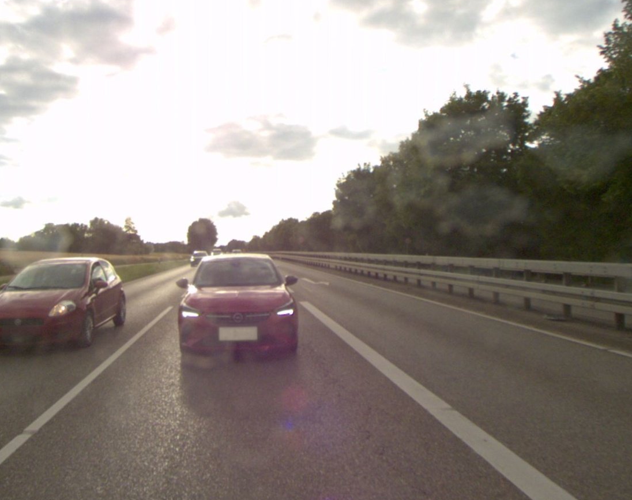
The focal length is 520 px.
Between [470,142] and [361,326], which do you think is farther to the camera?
[470,142]

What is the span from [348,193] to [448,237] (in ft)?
82.5

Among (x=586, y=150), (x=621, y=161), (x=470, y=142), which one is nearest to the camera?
(x=586, y=150)

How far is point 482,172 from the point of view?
38.7 meters

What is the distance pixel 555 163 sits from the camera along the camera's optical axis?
27.8m

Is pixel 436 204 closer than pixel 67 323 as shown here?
No

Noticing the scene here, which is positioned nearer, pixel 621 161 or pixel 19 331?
pixel 19 331

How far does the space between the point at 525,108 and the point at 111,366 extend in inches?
1563

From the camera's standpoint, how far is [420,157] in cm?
4537

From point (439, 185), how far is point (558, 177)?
13924mm

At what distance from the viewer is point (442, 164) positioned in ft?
137

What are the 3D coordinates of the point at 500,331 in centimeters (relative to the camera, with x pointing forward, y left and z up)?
(1037, -328, -150)

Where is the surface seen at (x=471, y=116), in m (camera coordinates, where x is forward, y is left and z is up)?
(42.38, -11.34, 10.05)

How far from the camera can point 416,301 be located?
51.1 feet

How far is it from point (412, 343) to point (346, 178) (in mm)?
67746

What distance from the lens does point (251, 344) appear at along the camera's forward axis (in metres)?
6.74

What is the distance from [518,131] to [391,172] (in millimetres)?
16620

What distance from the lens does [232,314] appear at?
6.90m

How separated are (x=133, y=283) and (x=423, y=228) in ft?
113

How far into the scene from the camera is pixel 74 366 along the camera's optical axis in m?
7.35

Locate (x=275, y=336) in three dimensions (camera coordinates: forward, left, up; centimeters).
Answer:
(707, 60, -117)

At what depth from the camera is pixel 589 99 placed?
2259cm

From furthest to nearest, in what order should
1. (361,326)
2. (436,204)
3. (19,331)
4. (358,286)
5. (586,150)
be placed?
(436,204) → (586,150) → (358,286) → (361,326) → (19,331)
